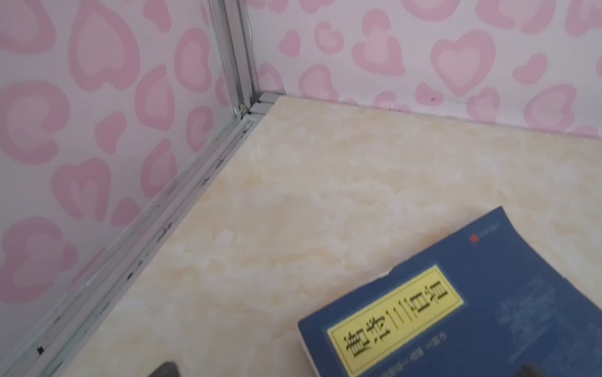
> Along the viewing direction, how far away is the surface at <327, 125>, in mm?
Approximately 416mm.
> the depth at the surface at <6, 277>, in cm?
Approximately 29.1cm.
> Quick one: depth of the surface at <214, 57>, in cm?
Approximately 47.0cm.
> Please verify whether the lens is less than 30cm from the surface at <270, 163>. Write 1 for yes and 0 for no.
0
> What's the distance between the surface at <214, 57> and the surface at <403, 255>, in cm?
Approximately 35.1cm.
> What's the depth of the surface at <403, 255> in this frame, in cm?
Approximately 27.1cm.
